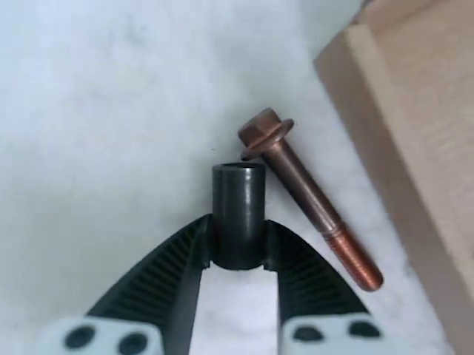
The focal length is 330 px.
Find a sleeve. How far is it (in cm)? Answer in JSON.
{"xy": [238, 200], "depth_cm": 10.5}
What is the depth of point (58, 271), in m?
0.12
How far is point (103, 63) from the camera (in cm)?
10.9
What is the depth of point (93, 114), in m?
0.11
